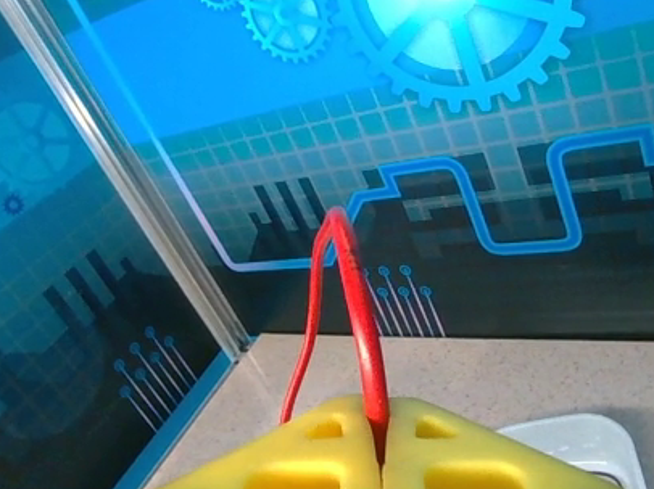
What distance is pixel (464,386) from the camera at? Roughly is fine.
About 0.84m.
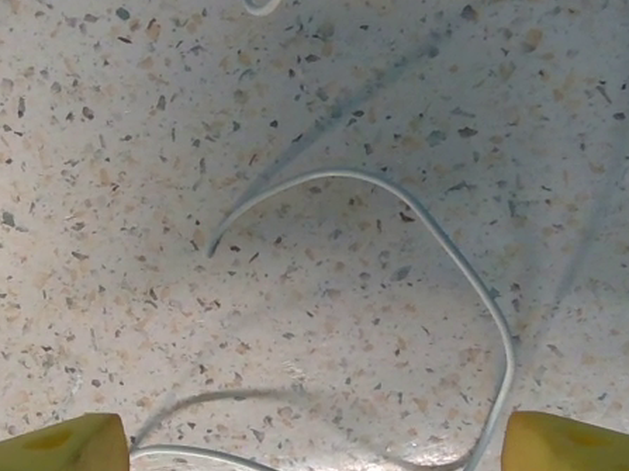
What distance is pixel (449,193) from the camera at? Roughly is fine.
About 0.12m.
